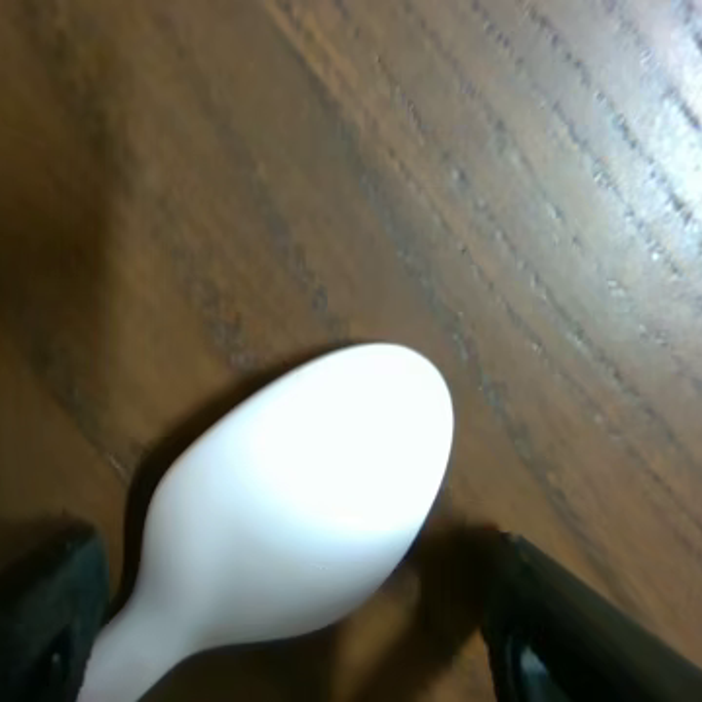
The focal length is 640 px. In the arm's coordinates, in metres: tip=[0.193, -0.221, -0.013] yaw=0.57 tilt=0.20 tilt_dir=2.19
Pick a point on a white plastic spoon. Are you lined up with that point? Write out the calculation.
White plastic spoon: at (293, 498)
Where the gripper would land: (289, 580)
Offset right in the image ≈ 0.000 m
Offset up in the image ≈ 0.015 m
Image right, in the arm's axes = (cos(yaw), sin(yaw)) = (cos(0.57), sin(0.57)) = (0.842, 0.540)
Image up, in the arm's axes = (-sin(yaw), cos(yaw)) = (-0.540, 0.842)
Move = offset right * image right + offset up * image up = 0.000 * (0.842, 0.540) + 0.015 * (-0.540, 0.842) = (-0.008, 0.013) m
Goal = tip + move = (0.193, -0.221) + (-0.008, 0.013) = (0.185, -0.208) m
Length of the move = sqrt((-0.008)^2 + 0.013^2) = 0.015 m
Lined up (within 0.02 m)? 0.015 < 0.02, so yes
